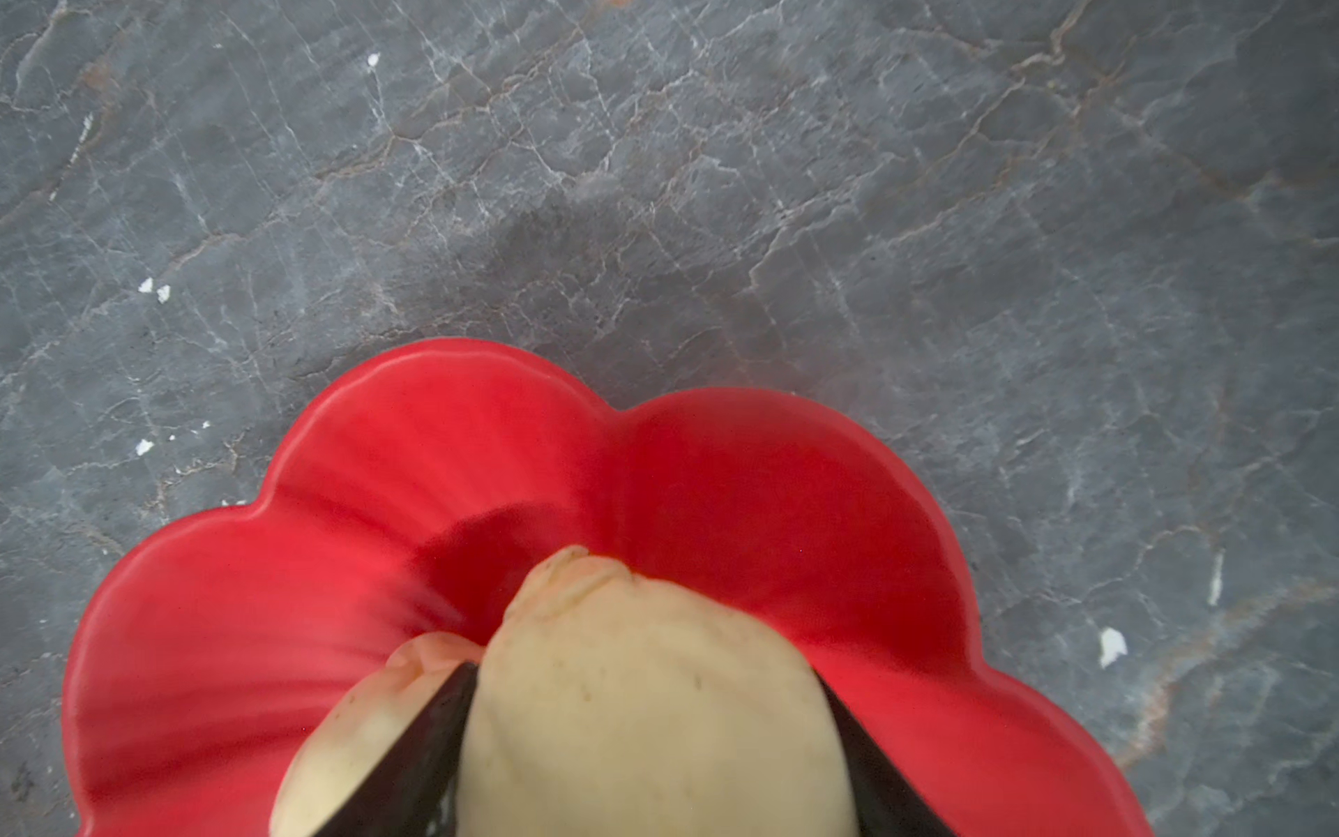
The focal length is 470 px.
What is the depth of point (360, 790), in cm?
6.4
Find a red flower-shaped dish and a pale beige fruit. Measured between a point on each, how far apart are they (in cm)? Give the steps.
Red flower-shaped dish: at (457, 463), depth ≈ 12.6 cm
Pale beige fruit: at (653, 719), depth ≈ 7.0 cm
Offset across the image ≈ 5.9 cm
Depth offset = 12.6 - 7.0 = 5.6 cm
Straight-line distance = sqrt(offset across the image^2 + depth offset^2) = sqrt(5.9^2 + 5.6^2) = 8.1 cm
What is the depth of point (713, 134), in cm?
14.9
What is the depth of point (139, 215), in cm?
16.9
